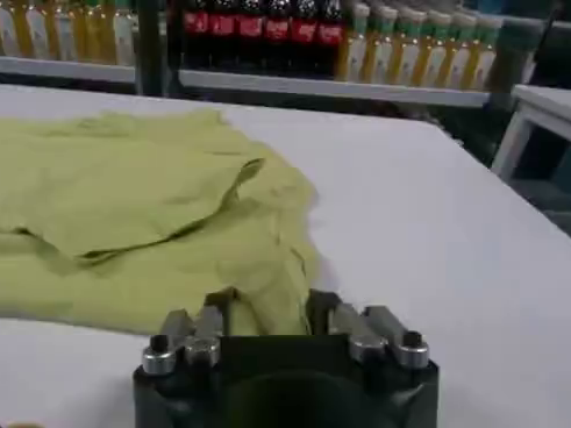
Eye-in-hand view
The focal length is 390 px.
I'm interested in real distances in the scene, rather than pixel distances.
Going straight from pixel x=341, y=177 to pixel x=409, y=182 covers 2.5 in.
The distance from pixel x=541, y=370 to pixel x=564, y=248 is 5.5 in.
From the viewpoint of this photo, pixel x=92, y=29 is 36.8 in away.
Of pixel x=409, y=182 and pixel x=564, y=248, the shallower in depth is pixel x=564, y=248.
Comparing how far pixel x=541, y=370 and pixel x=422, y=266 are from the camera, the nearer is pixel x=541, y=370.
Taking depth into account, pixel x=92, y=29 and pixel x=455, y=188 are 37.9 in apart.
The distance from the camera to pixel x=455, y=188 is 14.0 in.
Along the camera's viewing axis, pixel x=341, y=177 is 13.6 in out.
